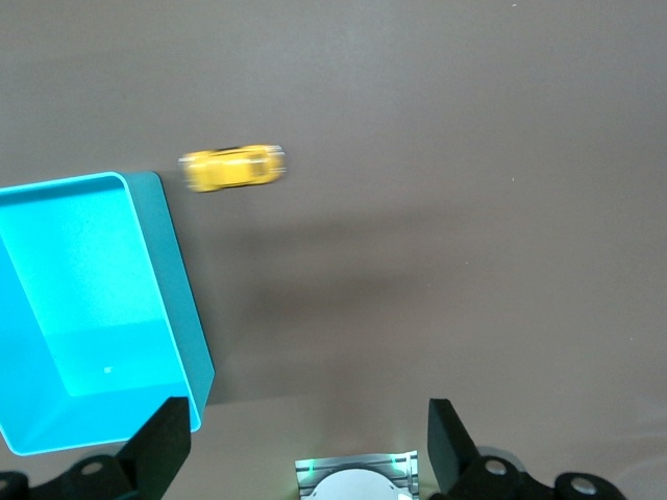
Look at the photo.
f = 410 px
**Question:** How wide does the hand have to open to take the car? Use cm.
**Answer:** 4.5

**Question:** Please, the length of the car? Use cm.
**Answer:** 12.4

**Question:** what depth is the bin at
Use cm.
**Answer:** 49.6

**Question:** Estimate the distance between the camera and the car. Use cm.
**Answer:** 49.7

